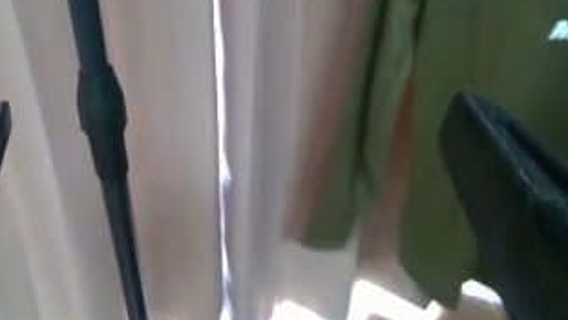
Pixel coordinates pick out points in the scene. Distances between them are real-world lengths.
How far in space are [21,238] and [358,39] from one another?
1.813ft

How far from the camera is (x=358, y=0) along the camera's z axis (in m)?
0.693

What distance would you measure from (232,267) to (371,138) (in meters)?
0.368

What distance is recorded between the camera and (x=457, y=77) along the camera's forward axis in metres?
0.634

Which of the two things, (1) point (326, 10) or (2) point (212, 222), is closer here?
(1) point (326, 10)

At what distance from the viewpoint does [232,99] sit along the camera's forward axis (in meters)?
0.723

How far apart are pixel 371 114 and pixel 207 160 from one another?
22.4 cm

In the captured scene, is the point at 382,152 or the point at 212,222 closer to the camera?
the point at 382,152

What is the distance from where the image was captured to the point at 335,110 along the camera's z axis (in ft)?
2.579

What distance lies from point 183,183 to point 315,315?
0.466 meters

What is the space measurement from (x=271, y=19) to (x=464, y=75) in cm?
21.1

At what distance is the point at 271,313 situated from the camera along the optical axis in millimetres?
1116

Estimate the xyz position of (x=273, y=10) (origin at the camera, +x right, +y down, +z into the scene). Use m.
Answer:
(-0.013, -0.169, 0.666)

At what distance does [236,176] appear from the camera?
2.681 feet

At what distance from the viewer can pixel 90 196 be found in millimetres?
776

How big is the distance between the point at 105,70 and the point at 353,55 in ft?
1.379

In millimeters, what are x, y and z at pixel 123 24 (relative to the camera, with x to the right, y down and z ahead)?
(-183, -156, 656)

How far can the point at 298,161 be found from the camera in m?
0.852

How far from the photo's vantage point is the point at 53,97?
0.643 meters

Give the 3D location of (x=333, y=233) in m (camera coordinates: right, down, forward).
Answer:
(0.063, 0.097, 0.828)
